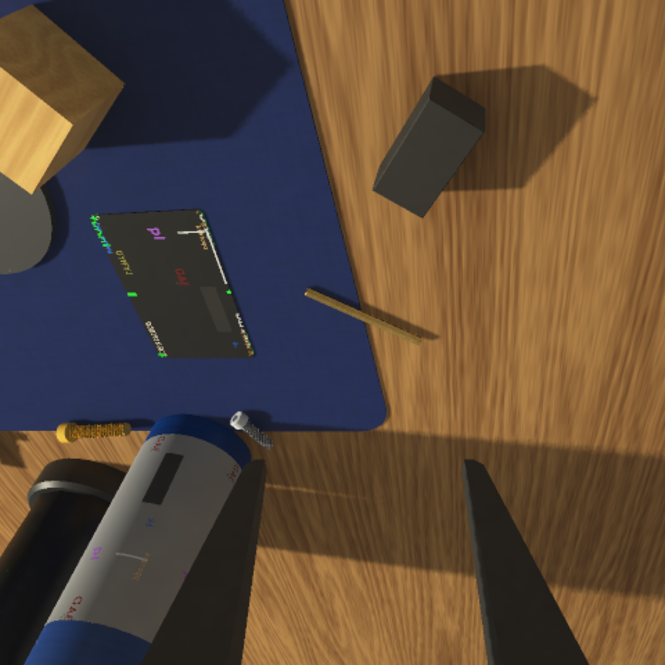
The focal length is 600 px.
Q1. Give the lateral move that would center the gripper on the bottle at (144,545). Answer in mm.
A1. 104 mm to the left

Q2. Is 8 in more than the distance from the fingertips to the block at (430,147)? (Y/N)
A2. Y

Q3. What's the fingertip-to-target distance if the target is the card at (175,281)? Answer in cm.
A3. 20 cm

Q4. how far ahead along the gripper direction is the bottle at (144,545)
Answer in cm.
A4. 9 cm

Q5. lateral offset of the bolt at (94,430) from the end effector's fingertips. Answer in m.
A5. 0.16 m to the left

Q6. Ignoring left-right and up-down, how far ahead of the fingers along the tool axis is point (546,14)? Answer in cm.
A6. 14 cm

